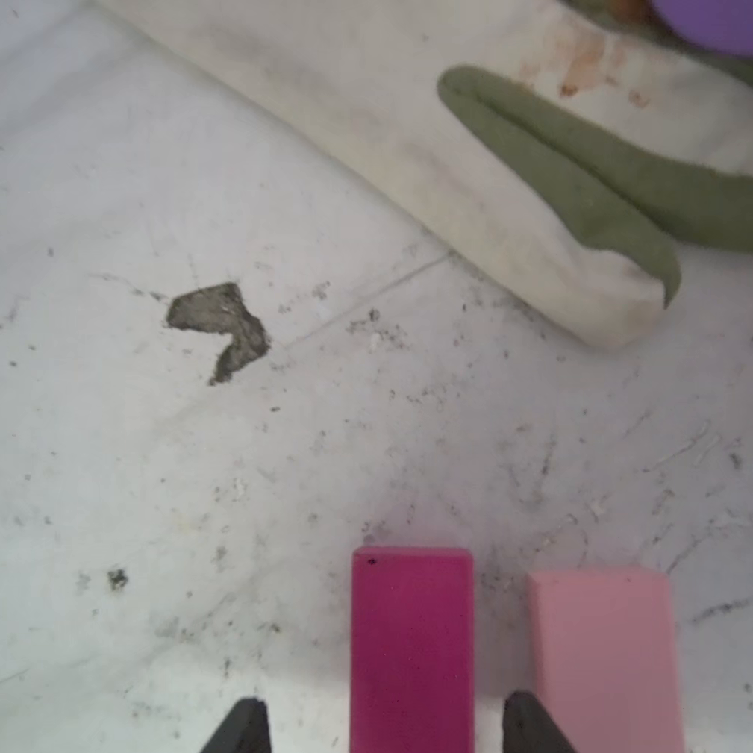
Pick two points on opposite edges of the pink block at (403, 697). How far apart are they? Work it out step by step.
Physical size ≈ 2.8 cm
Edges: (351, 697), (472, 697)
Size in pixels = 472 − 351 = 121 px
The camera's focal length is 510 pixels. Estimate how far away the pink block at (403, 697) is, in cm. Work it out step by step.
Distance from the camera = focal length × physical size / size in pixels = 510 × 2.8 / 121 = 11.8 cm
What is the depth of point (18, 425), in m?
0.150
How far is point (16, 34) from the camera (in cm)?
16.3
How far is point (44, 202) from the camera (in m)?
0.156
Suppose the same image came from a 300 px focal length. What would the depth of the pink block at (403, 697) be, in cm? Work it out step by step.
Distance from the camera = focal length × physical size / size in pixels = 300 × 2.8 / 121 = 6.9 cm
